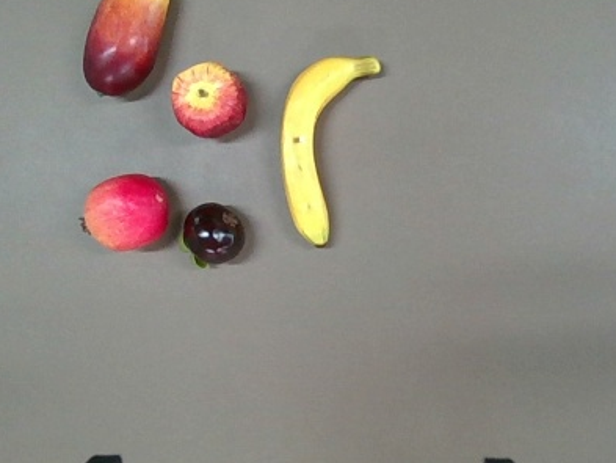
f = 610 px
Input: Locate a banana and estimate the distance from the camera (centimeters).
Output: [308, 148], 59.4 centimetres
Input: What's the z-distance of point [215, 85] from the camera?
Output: 57.0 centimetres
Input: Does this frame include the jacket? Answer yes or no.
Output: no
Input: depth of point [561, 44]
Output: 59.9 centimetres
